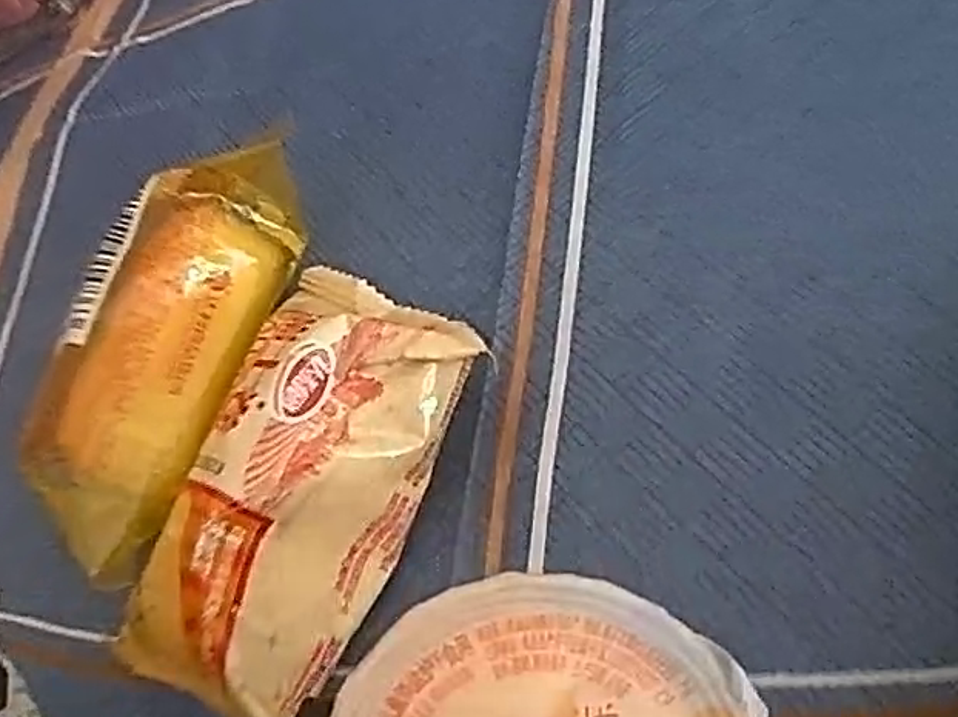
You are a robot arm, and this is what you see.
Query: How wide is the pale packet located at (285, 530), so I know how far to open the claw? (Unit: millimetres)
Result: Roughly 46 mm.
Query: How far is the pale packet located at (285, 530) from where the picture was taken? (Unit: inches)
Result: Roughly 7.0 in.
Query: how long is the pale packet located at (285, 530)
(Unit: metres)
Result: Roughly 0.088 m.
